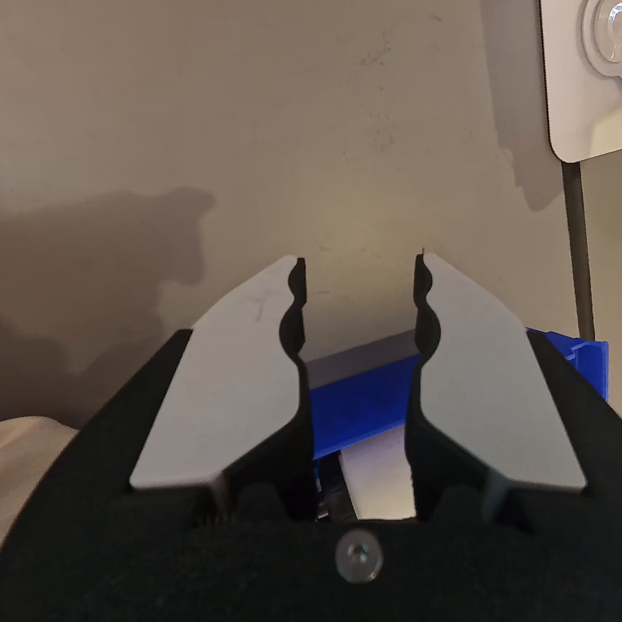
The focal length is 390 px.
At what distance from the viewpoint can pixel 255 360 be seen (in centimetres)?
8.7

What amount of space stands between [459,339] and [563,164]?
37.7 cm

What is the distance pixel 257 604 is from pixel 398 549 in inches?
0.70

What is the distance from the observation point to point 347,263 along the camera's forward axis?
328 mm

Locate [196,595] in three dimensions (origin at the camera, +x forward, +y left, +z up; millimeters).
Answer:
(50, 13, -33)

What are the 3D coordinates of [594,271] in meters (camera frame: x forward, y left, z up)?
(0.394, -0.324, 0.046)

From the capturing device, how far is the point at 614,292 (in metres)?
0.41

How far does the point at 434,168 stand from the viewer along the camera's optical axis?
1.056ft

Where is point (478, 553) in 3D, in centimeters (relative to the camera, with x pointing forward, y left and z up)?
(4.9, -2.2, -3.1)

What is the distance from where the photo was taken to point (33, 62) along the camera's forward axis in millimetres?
249

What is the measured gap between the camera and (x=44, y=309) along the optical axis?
0.29 meters

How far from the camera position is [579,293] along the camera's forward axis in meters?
0.40

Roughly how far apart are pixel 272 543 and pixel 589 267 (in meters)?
0.47

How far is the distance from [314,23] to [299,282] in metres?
0.25

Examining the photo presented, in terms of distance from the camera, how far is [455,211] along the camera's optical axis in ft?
1.11

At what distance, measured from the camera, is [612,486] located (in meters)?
0.06
